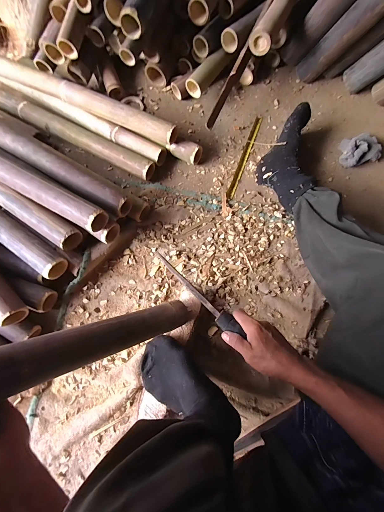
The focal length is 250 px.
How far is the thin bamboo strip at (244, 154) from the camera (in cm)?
75.5
